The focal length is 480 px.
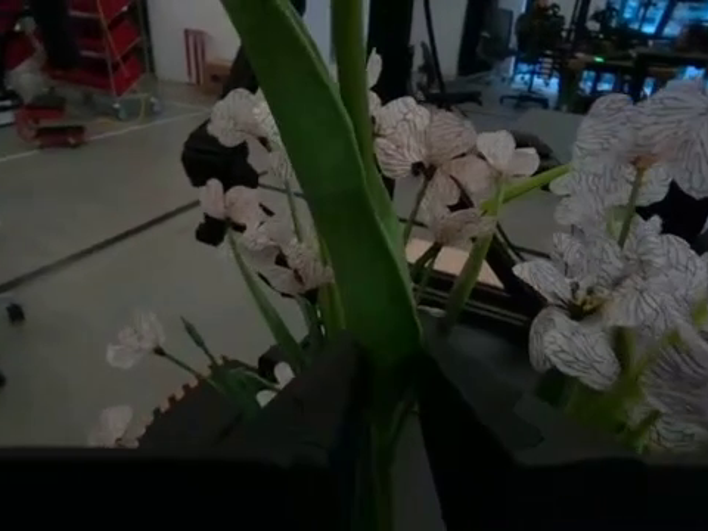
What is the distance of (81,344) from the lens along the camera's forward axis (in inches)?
66.15

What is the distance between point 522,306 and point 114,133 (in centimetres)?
412.7

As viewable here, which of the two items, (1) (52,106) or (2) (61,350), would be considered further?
(1) (52,106)

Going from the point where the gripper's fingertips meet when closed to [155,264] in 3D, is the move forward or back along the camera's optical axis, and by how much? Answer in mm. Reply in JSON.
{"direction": "forward", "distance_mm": 2068}

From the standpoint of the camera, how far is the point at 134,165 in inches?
129.38

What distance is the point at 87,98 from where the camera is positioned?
150.59 inches

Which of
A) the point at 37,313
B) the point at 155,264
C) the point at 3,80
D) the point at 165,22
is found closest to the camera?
the point at 37,313

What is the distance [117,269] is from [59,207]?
0.853 m

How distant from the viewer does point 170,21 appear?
5010mm

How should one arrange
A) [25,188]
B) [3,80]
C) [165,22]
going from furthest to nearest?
[165,22], [3,80], [25,188]

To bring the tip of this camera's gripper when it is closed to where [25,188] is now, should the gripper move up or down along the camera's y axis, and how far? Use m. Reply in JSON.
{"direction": "up", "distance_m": 0.487}

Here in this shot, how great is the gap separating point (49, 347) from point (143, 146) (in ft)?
7.850

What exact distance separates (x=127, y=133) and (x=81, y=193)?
1.315 m

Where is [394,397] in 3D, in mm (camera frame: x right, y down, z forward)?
(8, 27, 98)

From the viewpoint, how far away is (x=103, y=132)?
3.856 metres

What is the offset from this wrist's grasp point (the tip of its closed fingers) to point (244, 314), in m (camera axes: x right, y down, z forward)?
(-0.447, 0.179, 1.792)

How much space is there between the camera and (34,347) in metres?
1.649

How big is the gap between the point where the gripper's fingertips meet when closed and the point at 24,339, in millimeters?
1992

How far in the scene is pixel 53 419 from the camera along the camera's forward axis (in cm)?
138.8

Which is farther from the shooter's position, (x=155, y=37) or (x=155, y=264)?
(x=155, y=37)

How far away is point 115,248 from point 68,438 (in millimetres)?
1162

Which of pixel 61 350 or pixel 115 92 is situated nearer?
pixel 61 350

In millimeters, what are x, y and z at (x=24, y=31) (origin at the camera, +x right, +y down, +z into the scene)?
(-2434, -1726, 3454)

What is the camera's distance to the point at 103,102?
3881mm

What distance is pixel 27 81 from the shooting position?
354.7cm

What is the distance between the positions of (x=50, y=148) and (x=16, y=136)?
1.391ft

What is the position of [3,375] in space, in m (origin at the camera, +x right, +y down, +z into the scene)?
(-1.148, 0.360, 1.527)
